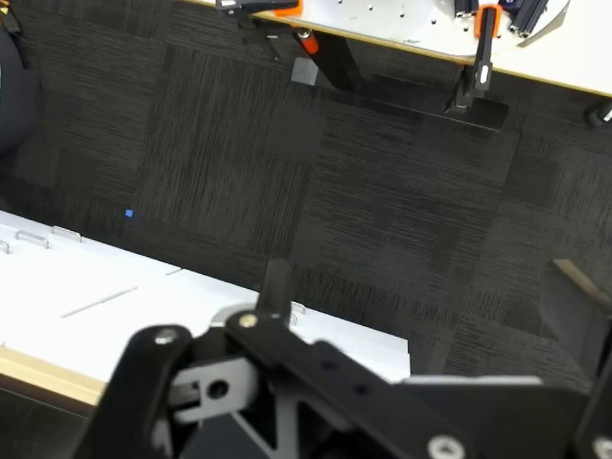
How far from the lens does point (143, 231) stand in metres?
1.761

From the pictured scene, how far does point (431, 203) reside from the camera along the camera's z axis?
1.521m

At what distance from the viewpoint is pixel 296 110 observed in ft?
5.183

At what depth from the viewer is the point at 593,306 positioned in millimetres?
127

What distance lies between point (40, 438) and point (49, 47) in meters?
1.470

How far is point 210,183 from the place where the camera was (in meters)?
1.681

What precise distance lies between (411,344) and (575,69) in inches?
45.94

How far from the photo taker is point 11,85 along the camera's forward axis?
65.16 inches

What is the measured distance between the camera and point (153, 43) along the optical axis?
5.464 ft

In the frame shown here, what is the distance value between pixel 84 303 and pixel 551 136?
4.567ft

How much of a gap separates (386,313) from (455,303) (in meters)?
0.234

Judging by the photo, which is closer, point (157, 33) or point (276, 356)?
point (276, 356)

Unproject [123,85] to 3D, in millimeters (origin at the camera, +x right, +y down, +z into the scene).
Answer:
(-646, -515, 1706)

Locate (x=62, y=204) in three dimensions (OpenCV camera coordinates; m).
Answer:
(-0.917, -0.092, 1.818)

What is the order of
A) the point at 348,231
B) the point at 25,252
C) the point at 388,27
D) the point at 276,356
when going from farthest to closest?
the point at 348,231 → the point at 25,252 → the point at 388,27 → the point at 276,356

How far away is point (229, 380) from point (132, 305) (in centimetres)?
116.8

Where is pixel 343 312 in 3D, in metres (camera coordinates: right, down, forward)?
(0.134, 0.292, 1.635)

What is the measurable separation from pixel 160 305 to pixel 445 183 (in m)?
0.938

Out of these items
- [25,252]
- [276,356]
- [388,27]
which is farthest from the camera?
[25,252]

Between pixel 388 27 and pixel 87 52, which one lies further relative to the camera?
pixel 87 52

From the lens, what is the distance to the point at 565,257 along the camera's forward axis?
57.24 inches

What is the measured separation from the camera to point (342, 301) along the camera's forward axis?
5.353ft

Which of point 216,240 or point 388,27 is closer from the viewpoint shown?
point 388,27
